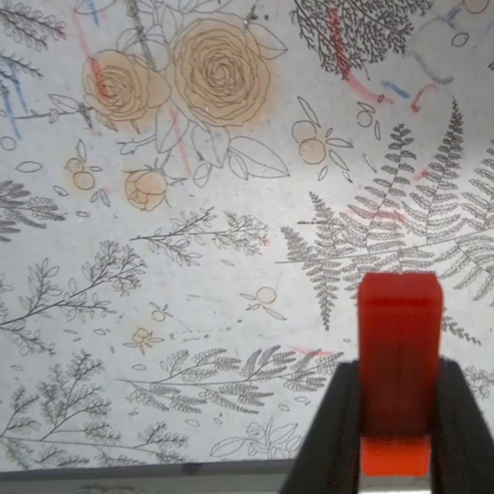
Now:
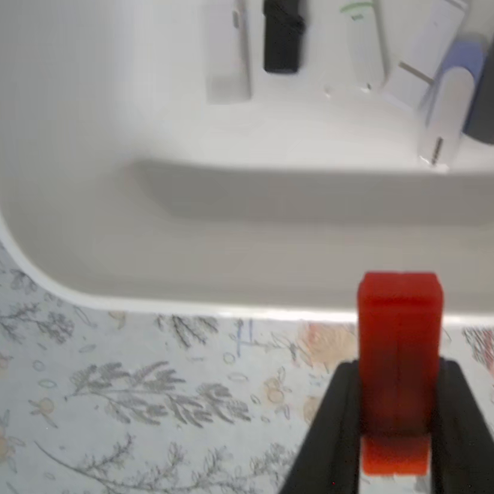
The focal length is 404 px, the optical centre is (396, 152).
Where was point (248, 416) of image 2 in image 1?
[60, 215]
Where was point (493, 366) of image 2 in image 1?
[351, 75]
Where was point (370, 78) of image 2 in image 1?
out of view
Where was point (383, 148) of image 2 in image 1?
out of view
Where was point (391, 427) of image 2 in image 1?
on the gripper
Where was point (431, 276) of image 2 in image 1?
moved
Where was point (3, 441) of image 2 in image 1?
out of view
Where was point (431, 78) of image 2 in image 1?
out of view
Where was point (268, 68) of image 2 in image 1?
out of view
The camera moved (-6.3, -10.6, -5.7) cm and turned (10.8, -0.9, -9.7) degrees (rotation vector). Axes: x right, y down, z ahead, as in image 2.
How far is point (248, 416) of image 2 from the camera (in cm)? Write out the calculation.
In image 1: (60, 215)
Lens distortion: small, but non-square pixels can throw off triangulation
Depth by eye ≈ 22.7 cm
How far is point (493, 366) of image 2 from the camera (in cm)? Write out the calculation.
In image 1: (351, 75)
Lens distortion: small, but non-square pixels can throw off triangulation
Depth by eye ≈ 21.3 cm
